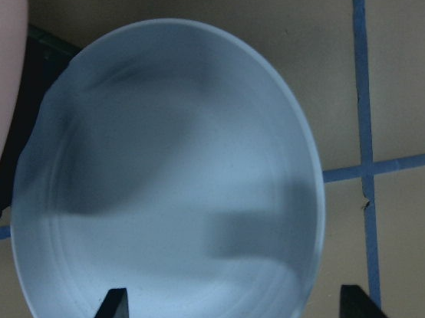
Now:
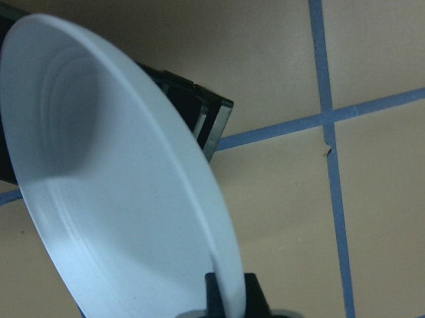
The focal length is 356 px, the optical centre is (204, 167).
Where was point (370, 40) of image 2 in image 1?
[415, 94]
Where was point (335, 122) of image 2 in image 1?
[375, 175]
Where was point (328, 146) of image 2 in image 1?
[366, 199]
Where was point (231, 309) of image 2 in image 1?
moved
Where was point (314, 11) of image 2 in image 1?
[359, 62]
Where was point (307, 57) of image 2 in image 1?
[349, 107]
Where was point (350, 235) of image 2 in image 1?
[384, 295]
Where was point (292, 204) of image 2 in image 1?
[325, 257]
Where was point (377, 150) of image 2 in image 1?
[417, 207]
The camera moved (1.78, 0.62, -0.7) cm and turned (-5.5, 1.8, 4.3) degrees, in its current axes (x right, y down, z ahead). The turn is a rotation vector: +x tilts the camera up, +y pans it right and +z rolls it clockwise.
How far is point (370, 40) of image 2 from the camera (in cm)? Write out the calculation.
Match in image 1: (415, 94)
Lens distortion: small
With the camera's turn undone = (415, 94) rotated by (5.5, -1.8, -4.3) degrees = (398, 44)
Parallax in x = 398 - 370 = 28 px
Pixels from centre = 398 - 204 = 194 px
Depth = (focal length × move right - pixels from centre × move ahead) / parallax = (356 × 1.78 - 194 × (-0.7)) / 28 = (633.68 - (-135.8)) / 28 = 769.48 / 28 = 27.5 cm
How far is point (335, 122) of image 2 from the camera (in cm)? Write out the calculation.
Match in image 1: (375, 175)
Lens distortion: small
With the camera's turn undone = (375, 175) rotated by (5.5, -1.8, -4.3) degrees = (361, 129)
Parallax in x = 361 - 335 = 26 px
Pixels from centre = 361 - 204 = 157 px
Depth = (focal length × move right - pixels from centre × move ahead) / parallax = (356 × 1.78 - 157 × (-0.7)) / 26 = (633.68 - (-109.9)) / 26 = 743.58 / 26 = 28.6 cm
